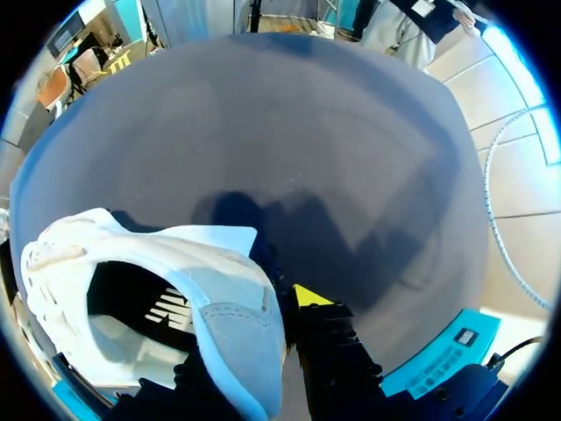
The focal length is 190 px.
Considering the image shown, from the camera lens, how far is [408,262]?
21.0 centimetres

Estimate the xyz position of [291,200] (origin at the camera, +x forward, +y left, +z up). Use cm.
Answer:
(18.9, -1.3, 1.5)

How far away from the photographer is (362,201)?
0.202m

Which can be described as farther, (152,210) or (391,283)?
(391,283)

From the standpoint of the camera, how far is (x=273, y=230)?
0.184 metres

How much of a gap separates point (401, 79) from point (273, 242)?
41.3 cm

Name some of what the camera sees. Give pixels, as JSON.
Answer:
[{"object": "heel collar", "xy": [232, 307]}]

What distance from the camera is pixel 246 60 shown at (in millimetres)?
192

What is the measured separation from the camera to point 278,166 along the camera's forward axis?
0.620ft

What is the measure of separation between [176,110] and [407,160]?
323 millimetres

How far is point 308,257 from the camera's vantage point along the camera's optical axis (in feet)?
0.615

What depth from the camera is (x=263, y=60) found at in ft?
0.642

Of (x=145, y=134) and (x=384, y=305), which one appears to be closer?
(x=145, y=134)

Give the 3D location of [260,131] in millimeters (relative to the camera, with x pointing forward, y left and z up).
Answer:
(189, 20, 92)

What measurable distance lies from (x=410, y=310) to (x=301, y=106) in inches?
13.18

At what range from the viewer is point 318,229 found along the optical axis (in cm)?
19.1

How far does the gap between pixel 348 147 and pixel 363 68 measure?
18.7 cm
